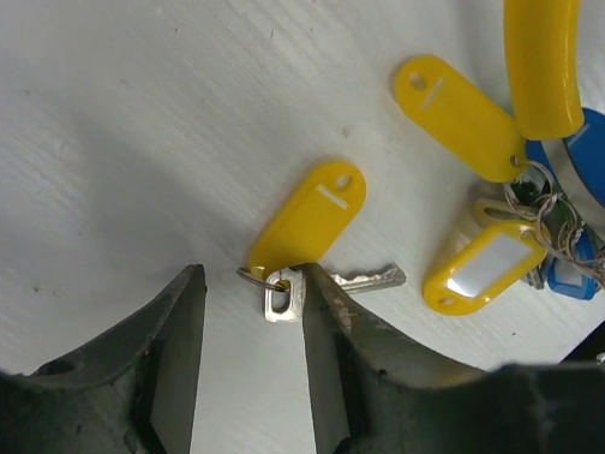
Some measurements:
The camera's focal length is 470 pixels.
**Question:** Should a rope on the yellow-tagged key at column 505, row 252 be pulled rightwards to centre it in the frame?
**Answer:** no

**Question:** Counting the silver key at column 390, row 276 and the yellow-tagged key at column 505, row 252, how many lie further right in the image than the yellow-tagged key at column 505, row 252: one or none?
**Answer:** none

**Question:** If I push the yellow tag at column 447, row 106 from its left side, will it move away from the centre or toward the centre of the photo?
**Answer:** away from the centre

